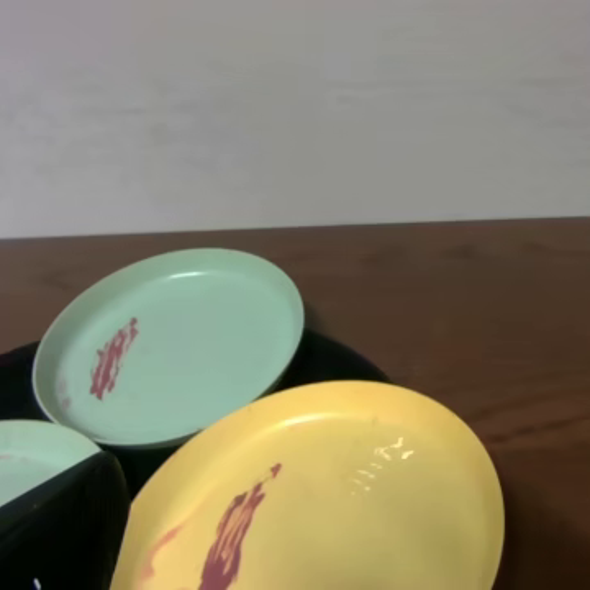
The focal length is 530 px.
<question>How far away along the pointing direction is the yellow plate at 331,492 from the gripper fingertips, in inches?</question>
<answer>Approximately 5.3in</answer>
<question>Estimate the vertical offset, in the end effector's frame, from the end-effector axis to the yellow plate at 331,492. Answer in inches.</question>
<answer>Down: 5.3in</answer>
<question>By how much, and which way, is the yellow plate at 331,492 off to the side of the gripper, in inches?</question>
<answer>Left: 0.8in</answer>
